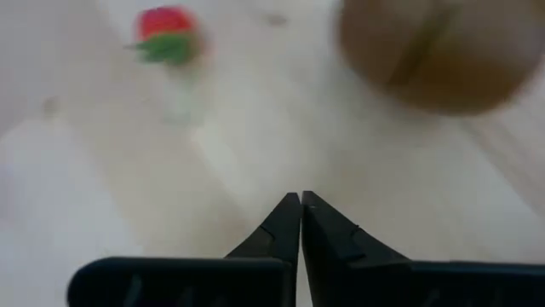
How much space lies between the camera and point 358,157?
114 millimetres

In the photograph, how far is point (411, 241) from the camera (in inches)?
4.25

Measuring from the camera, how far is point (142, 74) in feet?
0.438

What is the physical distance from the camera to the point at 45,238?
0.133 metres

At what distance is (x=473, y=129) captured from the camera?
0.354 feet

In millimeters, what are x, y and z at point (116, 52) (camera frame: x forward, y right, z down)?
(137, -80, -52)

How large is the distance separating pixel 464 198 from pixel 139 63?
0.512ft

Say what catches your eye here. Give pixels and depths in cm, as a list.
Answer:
- green-topped strawberry (163,35): 12.0 cm

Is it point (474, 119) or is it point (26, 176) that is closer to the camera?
point (474, 119)

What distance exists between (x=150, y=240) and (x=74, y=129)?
0.069 meters

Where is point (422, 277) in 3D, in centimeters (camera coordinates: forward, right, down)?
(3.5, 1.9, 1.6)

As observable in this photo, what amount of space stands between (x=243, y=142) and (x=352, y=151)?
4.7 centimetres

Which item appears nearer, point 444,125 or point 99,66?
point 444,125

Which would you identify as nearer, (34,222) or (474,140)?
(474,140)

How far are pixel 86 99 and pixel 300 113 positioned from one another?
0.353 feet

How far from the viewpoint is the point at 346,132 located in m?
0.116

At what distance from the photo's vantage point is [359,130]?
11.5cm

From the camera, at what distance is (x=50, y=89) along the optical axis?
0.141m
